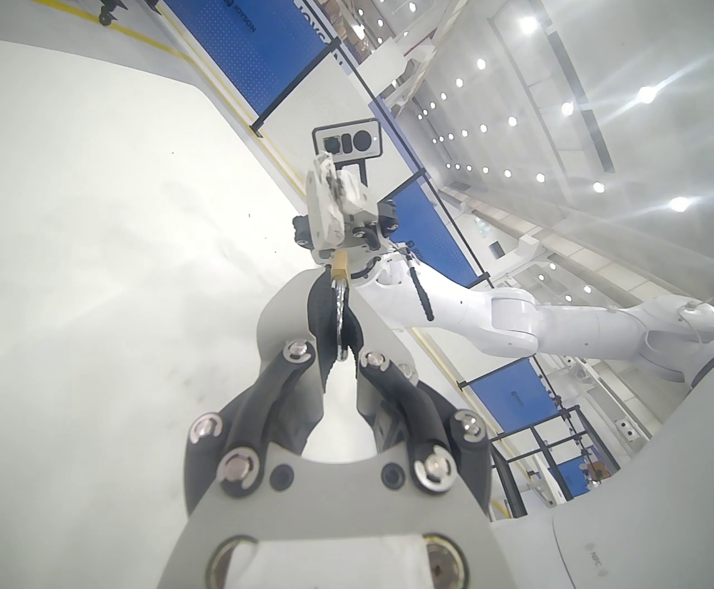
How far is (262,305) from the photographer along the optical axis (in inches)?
13.64

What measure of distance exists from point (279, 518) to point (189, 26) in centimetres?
366.8

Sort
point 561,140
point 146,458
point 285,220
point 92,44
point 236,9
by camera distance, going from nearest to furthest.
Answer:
1. point 146,458
2. point 285,220
3. point 92,44
4. point 236,9
5. point 561,140

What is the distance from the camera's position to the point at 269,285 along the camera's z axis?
38.7cm

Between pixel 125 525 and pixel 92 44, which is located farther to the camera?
pixel 92 44

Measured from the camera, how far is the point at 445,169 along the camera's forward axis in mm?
7121

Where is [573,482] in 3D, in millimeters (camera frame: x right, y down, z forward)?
(2343, 1942, 2531)

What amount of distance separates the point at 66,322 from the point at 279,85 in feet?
10.19

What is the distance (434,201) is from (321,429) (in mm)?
3019

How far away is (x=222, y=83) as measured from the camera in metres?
2.50

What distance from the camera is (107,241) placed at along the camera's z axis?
0.714 ft

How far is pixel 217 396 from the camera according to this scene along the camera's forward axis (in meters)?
0.23

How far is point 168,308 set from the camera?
23.5 centimetres

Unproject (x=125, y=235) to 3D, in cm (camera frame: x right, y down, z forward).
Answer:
(-20.3, -5.4, 23.6)

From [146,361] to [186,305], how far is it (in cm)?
6.8

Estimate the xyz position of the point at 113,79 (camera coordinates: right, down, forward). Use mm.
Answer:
(-308, -284, 319)

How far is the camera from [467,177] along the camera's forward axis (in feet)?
23.18

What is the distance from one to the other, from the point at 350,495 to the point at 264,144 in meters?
3.27

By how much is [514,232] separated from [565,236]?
1.00 metres

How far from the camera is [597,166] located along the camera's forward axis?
158.35 inches

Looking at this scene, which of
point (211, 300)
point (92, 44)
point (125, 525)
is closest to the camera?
point (125, 525)

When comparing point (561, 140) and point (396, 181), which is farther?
point (561, 140)

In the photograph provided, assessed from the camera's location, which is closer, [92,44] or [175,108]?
[175,108]
